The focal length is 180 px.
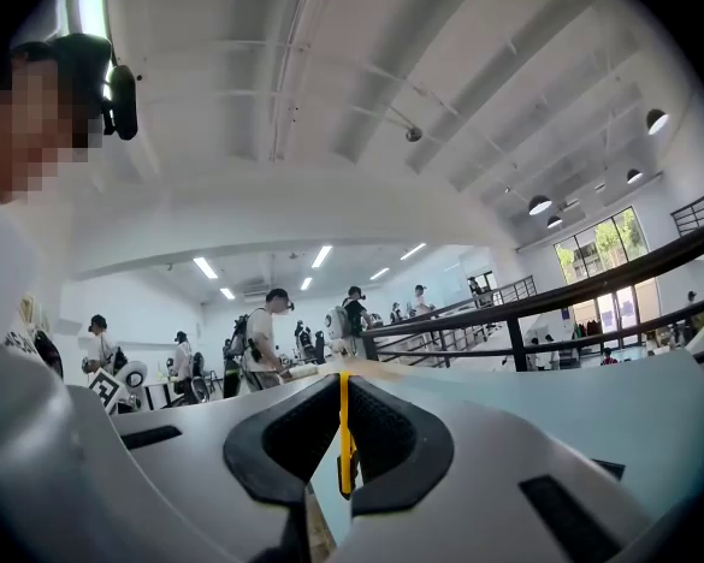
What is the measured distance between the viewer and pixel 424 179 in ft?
11.03

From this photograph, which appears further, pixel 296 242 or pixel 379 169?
pixel 379 169

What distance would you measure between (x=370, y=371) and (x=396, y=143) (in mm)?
3289

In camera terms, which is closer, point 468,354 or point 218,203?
point 468,354

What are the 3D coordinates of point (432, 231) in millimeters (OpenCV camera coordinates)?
(1416, -876, 3004)

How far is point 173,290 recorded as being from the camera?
3747mm

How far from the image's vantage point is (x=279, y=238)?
71.29 inches

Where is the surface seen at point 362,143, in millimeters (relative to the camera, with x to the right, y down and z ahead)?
(175, -2016, 2298)

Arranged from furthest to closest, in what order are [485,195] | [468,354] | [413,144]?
[485,195]
[413,144]
[468,354]

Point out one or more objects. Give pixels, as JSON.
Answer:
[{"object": "strip", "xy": [343, 439]}]

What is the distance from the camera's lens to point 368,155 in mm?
2667

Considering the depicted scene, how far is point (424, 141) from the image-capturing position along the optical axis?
8.557 ft

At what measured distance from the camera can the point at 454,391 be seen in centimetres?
61.5

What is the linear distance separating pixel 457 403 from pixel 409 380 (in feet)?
1.29

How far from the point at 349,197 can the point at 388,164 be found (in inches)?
53.02

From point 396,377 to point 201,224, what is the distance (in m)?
2.21

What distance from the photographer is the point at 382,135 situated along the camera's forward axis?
2351mm

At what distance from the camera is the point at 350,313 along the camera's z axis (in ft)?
7.75
